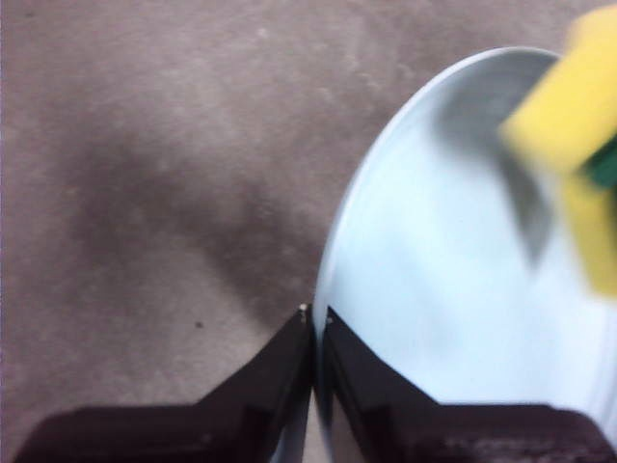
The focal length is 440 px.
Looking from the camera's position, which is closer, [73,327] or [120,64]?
[73,327]

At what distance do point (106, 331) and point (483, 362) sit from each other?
0.203 m

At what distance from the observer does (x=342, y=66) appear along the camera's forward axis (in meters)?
0.345

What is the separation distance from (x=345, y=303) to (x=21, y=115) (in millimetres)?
261

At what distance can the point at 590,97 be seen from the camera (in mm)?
151

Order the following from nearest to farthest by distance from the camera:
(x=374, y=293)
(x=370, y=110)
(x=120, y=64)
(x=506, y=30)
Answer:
(x=374, y=293), (x=120, y=64), (x=370, y=110), (x=506, y=30)

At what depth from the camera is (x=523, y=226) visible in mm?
191

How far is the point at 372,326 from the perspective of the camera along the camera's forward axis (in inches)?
5.90

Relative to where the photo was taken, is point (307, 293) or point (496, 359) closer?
point (496, 359)

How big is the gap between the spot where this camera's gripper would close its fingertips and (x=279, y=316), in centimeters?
14.8

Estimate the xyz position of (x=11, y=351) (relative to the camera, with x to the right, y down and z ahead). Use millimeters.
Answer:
(-169, 66, 242)

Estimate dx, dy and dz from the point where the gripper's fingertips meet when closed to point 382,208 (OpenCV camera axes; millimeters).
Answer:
(23, -35, 20)

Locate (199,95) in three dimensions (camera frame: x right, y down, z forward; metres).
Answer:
(-0.082, -0.097, 0.310)

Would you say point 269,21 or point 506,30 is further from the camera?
point 506,30

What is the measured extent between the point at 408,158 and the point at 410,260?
0.123 ft

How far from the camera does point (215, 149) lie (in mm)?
299

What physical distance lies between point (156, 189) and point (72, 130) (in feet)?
0.218

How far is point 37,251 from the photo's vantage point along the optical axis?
0.259 m

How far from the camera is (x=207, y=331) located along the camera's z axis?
26.4 cm

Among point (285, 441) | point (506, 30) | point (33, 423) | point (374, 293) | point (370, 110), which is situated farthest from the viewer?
point (506, 30)

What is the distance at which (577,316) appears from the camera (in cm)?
20.4

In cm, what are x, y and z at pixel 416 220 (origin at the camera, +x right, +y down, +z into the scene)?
(3.8, -0.4, 16.3)

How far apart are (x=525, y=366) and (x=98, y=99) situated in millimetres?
296

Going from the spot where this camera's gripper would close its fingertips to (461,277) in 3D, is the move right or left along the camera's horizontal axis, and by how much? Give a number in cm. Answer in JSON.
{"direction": "right", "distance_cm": 5.8}

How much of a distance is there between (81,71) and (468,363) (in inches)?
11.72

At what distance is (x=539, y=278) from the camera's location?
0.196 m

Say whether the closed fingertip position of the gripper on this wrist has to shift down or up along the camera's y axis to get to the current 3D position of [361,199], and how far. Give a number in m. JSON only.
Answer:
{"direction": "up", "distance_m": 0.038}
